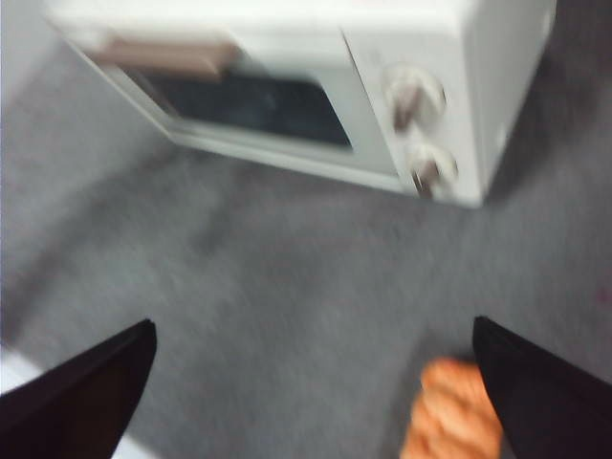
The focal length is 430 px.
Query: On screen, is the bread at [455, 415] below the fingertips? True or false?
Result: true
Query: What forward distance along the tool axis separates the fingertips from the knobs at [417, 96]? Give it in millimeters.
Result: 148
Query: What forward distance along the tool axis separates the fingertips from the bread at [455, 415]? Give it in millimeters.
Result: 103
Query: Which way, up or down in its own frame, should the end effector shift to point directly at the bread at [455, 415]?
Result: down
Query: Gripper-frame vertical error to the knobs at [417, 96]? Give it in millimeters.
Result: 54 up
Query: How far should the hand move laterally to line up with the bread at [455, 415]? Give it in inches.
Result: 3.4 right
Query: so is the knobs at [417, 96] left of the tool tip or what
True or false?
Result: false
